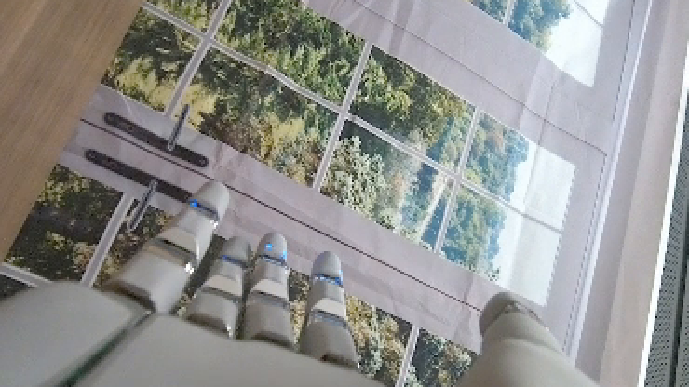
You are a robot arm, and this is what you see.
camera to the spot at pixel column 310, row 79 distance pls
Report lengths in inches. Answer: Approx. 23.5 inches
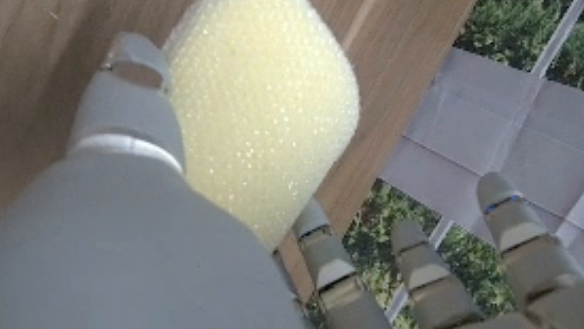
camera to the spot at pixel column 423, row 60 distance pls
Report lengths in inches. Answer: Approx. 18.8 inches
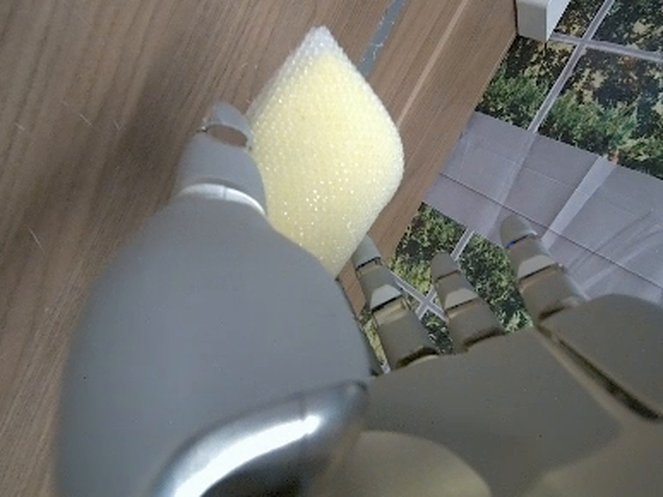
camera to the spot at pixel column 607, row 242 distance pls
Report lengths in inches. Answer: Approx. 17.6 inches
